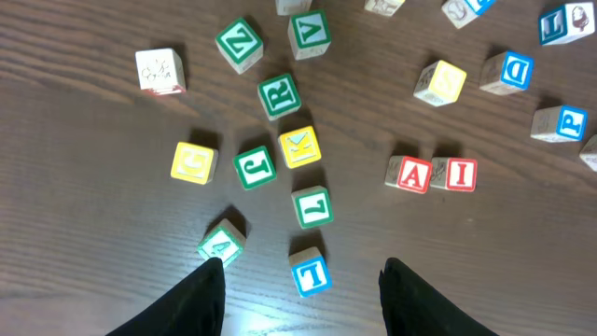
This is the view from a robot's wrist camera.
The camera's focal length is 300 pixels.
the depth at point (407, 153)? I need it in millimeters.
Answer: 305 millimeters
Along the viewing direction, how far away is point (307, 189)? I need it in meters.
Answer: 0.283 meters
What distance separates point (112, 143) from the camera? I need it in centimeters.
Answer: 27.1 centimeters
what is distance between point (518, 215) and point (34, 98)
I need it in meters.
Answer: 0.483 meters
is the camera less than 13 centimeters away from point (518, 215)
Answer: no
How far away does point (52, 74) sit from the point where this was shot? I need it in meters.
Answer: 0.263 meters
